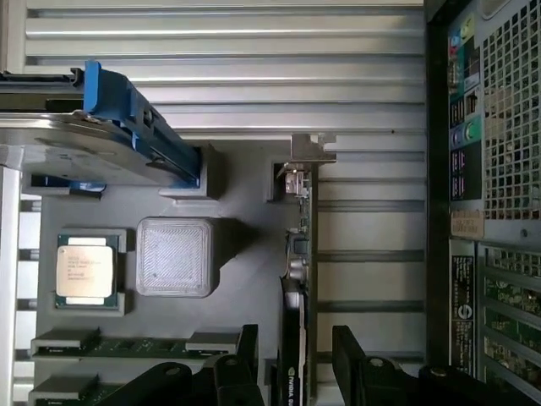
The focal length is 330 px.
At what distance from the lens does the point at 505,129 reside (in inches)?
7.29

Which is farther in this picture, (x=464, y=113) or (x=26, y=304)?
(x=26, y=304)

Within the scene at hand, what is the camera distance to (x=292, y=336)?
18.2cm

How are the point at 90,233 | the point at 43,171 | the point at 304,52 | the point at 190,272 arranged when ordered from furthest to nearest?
the point at 304,52
the point at 90,233
the point at 43,171
the point at 190,272

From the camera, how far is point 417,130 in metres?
0.265

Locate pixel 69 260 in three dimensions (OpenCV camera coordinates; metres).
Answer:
(-0.148, 0.039, 0.244)

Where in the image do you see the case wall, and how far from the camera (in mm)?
(482, 169), 205 mm

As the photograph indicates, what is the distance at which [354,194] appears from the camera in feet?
0.872

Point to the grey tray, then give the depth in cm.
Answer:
(245, 280), 25.7 cm

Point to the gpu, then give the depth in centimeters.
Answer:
[301, 255], 18.6 centimeters

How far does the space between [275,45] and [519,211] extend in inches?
8.25

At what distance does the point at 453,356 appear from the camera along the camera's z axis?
23.9 cm

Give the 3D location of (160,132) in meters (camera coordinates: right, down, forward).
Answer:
(-0.050, -0.034, 0.151)

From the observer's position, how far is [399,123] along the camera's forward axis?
0.877 feet

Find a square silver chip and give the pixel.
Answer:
[84, 271]

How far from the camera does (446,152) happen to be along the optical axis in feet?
0.804

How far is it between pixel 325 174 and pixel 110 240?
0.173m

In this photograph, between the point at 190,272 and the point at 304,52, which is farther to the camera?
the point at 304,52

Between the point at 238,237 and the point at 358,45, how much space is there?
0.184 m

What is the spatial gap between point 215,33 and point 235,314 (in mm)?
227

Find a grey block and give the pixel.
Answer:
(174,256)

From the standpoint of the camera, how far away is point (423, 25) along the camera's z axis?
0.269m
